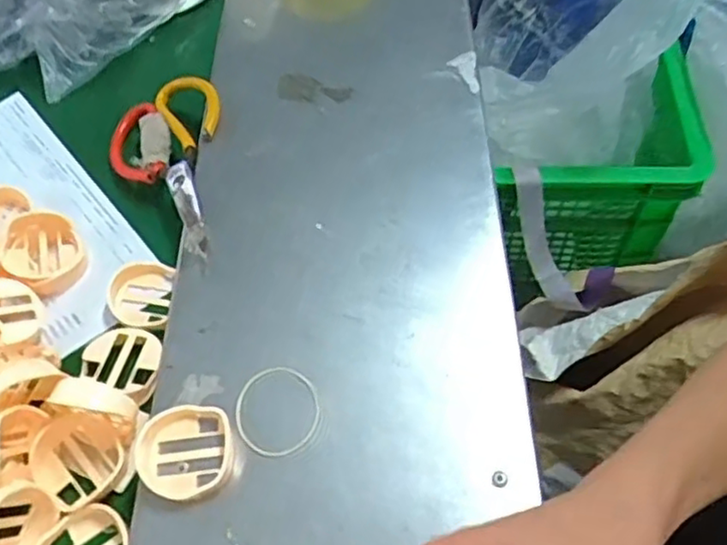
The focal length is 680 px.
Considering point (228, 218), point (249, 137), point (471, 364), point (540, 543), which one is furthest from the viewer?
point (249, 137)

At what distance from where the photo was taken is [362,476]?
0.404 meters

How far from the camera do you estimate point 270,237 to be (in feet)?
1.632

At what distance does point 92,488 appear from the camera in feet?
1.409

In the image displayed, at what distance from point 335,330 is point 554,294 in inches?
16.63

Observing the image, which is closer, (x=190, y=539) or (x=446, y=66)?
(x=190, y=539)

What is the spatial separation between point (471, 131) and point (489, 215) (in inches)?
3.53

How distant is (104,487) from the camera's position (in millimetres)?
427

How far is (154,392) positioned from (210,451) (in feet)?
0.205

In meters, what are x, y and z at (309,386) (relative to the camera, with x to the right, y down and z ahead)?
(-0.035, 0.073, 0.436)

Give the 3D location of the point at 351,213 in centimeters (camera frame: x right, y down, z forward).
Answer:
(-0.9, -4.4, 51.2)

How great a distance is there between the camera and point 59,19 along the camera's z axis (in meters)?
0.628

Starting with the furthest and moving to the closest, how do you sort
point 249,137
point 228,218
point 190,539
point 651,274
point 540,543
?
1. point 651,274
2. point 249,137
3. point 228,218
4. point 190,539
5. point 540,543

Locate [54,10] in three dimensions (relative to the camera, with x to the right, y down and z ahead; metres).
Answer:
(-0.284, -0.241, 0.623)

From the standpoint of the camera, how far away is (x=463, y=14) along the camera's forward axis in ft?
2.080

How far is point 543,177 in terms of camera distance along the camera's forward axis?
753mm

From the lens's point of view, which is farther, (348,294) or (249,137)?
(249,137)

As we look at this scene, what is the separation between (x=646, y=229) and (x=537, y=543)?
2.192ft

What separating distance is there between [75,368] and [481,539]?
33.6 cm

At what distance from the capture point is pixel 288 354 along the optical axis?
448 millimetres

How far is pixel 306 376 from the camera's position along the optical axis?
0.441 meters

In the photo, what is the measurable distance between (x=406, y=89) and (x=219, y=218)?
202 millimetres

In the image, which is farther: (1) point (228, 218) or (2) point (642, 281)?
(2) point (642, 281)
